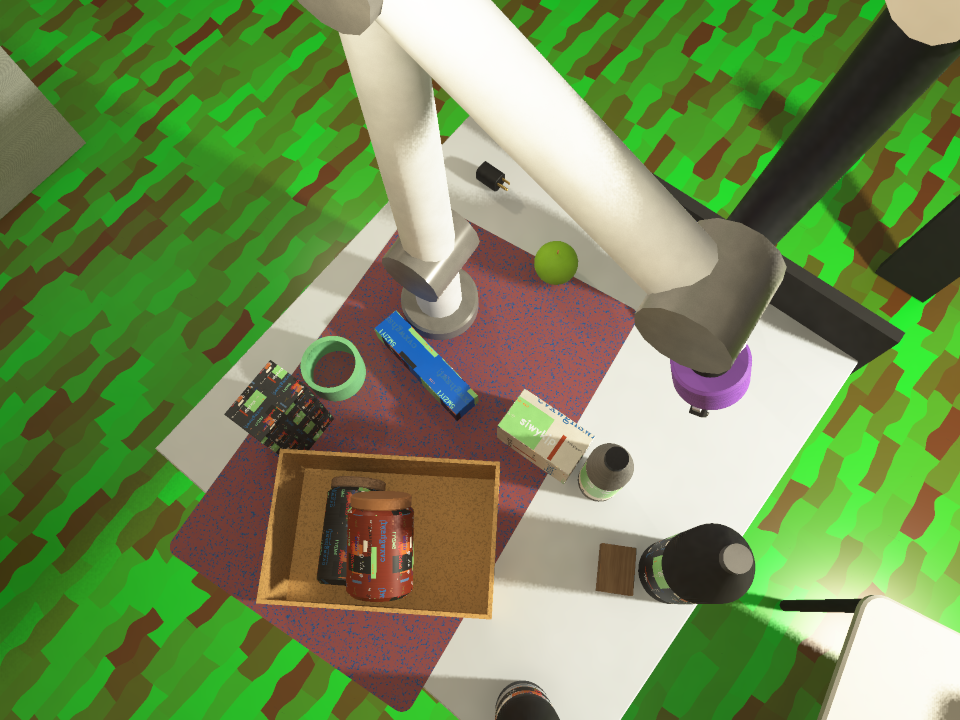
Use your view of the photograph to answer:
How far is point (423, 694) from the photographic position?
5.906ft

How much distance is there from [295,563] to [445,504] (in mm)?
232

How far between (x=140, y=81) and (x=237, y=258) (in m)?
0.782

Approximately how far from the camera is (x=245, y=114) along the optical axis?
2.378 m

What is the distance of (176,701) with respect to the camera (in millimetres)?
1807

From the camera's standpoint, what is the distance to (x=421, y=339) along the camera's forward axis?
1.109 metres

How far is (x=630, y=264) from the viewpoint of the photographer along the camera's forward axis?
0.607 m

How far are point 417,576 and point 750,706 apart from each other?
1194 millimetres

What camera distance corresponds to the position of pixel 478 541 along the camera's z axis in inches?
41.20

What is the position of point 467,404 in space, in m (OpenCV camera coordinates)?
(-0.019, 0.067, 1.075)

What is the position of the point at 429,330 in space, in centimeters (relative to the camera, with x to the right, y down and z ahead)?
(-7.9, -4.6, 112.1)

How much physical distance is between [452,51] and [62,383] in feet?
6.507

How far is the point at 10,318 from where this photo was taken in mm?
2158

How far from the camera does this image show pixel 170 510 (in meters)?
1.962

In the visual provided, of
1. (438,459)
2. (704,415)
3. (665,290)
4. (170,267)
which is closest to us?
(665,290)

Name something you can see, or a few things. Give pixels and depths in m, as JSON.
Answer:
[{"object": "charger", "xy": [491, 177], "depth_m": 1.211}]

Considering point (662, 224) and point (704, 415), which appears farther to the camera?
point (704, 415)

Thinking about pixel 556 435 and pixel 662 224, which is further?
pixel 556 435
